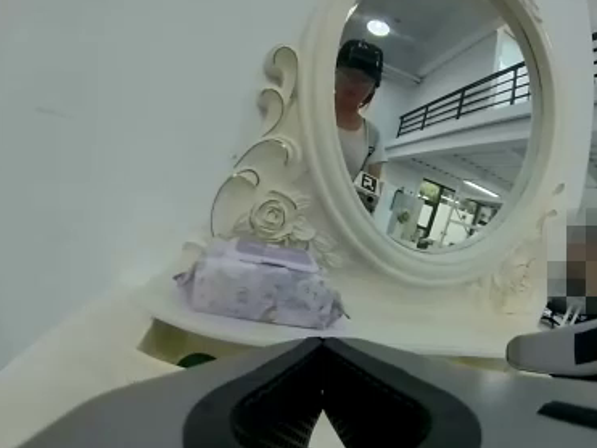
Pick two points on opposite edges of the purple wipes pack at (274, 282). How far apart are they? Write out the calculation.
Physical span ≈ 15.0 cm
Edge pixels: (187, 270), (336, 291)
Span in the image = √((336 - 187)² + (291 - 270)²) = 150 px
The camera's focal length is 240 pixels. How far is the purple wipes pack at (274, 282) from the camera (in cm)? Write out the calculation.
Depth = focal length · physical span / span in the image = 240 · 15.0 / 150 = 24.0 cm
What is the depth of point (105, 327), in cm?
24.0
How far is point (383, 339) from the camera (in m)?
0.270
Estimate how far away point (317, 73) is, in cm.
29.2
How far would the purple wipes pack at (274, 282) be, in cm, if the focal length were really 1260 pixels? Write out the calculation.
Depth = focal length · physical span / span in the image = 1260 · 15.0 / 150 = 126.0 cm
